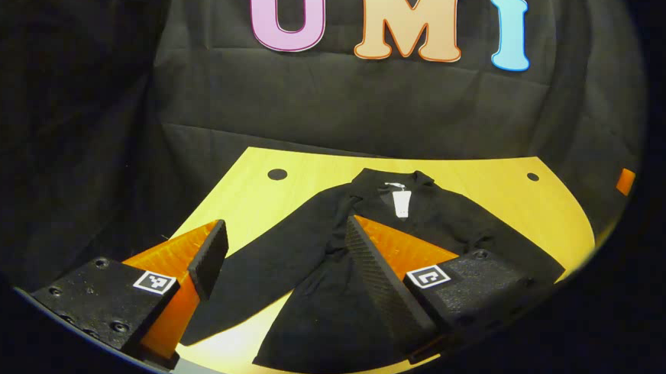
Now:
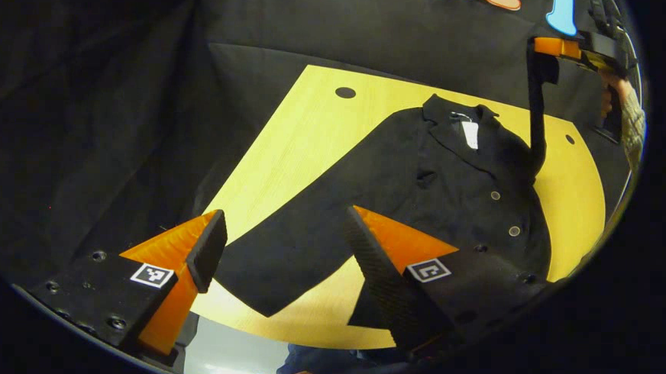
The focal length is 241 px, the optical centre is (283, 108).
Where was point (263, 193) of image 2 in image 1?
hidden
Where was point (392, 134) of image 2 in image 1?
[313, 214]
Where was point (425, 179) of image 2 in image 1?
[336, 254]
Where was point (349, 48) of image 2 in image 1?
[288, 125]
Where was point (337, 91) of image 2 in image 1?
[269, 173]
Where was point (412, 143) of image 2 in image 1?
[330, 223]
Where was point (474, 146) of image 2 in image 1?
[404, 214]
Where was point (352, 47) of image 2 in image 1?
[291, 124]
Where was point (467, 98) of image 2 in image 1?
[407, 164]
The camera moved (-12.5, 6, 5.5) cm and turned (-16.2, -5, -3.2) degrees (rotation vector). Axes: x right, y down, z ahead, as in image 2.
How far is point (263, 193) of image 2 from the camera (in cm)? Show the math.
In image 1: hidden, so can't triangulate
Estimated depth: about 34.9 cm
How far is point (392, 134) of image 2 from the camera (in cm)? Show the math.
In image 1: (313, 214)
Lens distortion: too large to triangulate
Estimated depth: about 43.7 cm
